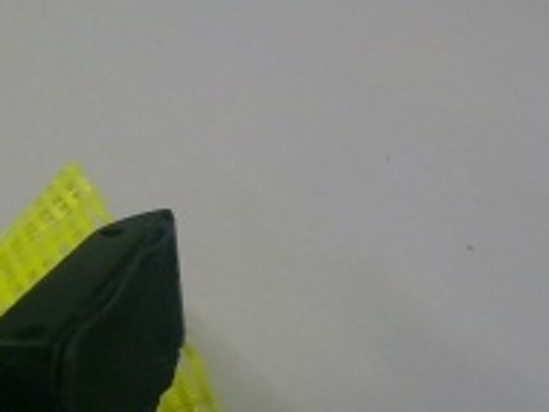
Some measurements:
Of the point at (335,195) and the point at (387,372), nearest the camera position is the point at (387,372).
In this image, the depth of the point at (390,340) is roughly 7 inches.
The distance separating the point at (390,340) and the point at (515,213) is roughly 3 inches.
Of the point at (515,213) and the point at (239,277), the camera is farther from the point at (515,213).
The segment joining the point at (535,303) and the point at (239,277) has a length of 4 inches.
